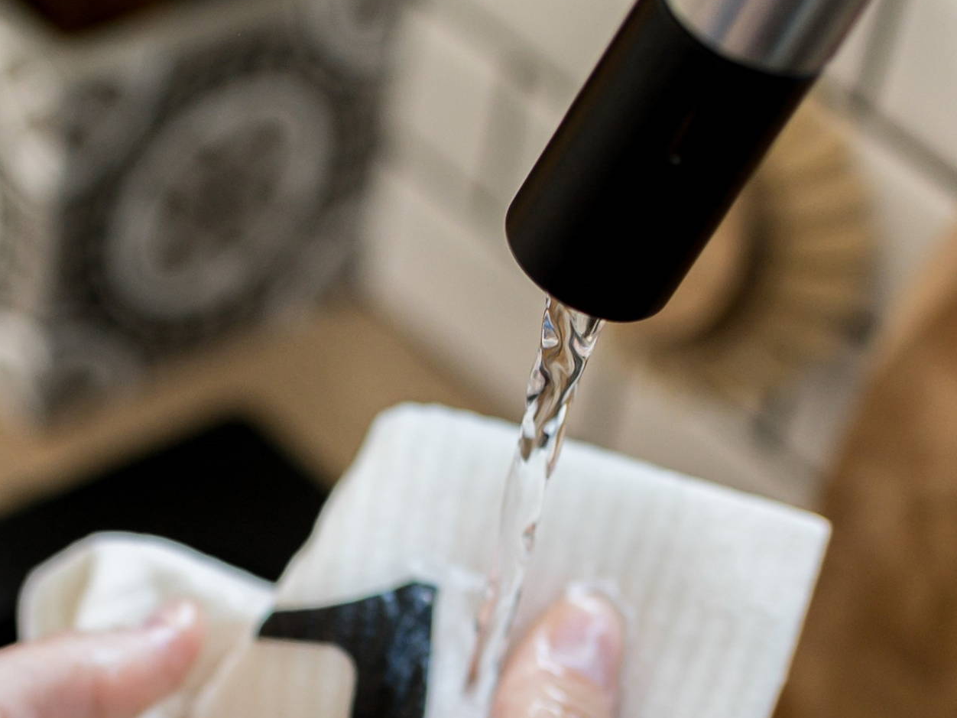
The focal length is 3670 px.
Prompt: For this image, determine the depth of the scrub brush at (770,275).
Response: 73.2cm from the camera.

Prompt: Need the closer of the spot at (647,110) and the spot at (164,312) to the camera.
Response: The spot at (647,110), I think.

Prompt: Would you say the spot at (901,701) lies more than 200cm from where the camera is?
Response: nope

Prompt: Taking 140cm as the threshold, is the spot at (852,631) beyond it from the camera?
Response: nope

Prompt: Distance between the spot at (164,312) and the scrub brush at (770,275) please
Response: My estimate is 15.8cm.

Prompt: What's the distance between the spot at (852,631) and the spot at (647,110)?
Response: Estimated: 25.1cm.

